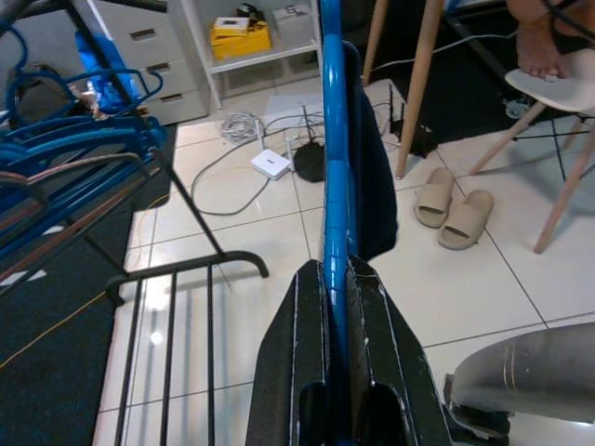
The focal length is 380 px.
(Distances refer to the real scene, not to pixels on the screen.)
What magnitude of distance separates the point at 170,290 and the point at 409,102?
3.010 feet

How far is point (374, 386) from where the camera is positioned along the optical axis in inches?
2.54

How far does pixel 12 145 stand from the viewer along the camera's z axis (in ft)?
1.237

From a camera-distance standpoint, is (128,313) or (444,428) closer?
(444,428)

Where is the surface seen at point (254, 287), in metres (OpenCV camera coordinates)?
(-0.149, 0.202, 1.149)

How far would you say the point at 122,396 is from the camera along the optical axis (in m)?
0.919

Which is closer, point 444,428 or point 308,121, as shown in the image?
point 444,428

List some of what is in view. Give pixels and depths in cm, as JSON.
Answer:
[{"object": "blue bar", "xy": [333, 167], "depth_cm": 12.9}]

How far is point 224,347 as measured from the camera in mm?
1040

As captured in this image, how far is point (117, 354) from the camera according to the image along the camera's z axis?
3.481 ft

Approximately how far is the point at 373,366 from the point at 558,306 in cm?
111.7

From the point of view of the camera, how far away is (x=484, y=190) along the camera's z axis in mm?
1202

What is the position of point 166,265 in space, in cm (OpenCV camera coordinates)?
(-39.2, 12.6, 108.0)

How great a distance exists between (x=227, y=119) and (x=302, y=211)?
611 millimetres

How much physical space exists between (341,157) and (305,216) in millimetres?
1160

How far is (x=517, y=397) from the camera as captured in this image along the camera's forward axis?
43.0 cm

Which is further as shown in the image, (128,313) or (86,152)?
(128,313)

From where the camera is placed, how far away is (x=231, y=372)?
999 mm
